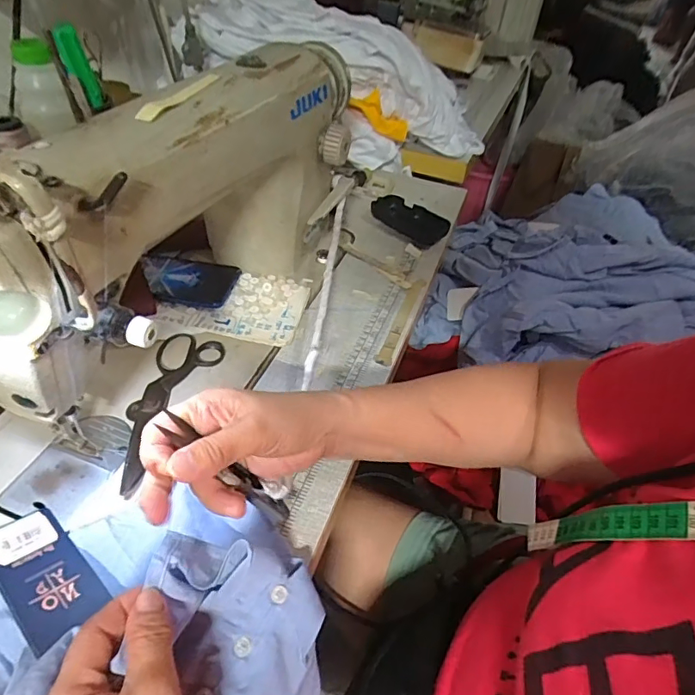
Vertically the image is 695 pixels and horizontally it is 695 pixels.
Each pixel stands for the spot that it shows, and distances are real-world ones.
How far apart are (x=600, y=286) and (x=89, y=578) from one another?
663mm

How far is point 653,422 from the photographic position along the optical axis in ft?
0.961

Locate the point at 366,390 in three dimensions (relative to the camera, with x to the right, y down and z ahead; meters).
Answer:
(0.014, 0.031, 0.357)

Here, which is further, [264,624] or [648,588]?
[264,624]

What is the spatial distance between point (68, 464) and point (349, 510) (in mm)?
293

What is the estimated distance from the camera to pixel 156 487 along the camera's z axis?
0.274m

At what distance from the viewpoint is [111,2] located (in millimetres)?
699

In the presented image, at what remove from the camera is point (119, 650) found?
0.819ft

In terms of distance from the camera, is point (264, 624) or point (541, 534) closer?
point (264, 624)

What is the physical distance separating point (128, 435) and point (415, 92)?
678 mm

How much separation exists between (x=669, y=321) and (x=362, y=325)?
1.386ft

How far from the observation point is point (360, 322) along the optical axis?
1.769ft

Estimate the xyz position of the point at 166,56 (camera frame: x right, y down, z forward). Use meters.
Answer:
(-0.277, -0.445, 0.753)

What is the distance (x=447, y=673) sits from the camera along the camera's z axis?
1.131 feet

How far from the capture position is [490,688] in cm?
30.6

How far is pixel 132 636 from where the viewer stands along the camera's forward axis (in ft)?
0.816

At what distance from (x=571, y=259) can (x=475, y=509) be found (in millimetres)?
375

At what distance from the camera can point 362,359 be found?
1.634ft

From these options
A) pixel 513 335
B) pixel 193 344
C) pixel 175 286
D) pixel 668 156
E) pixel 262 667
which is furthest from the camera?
pixel 668 156

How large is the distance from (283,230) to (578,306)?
1.270 ft

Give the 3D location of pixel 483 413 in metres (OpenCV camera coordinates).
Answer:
(0.103, 0.050, 0.374)

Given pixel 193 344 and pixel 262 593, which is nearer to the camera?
pixel 262 593

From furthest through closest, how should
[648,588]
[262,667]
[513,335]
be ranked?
[513,335]
[262,667]
[648,588]
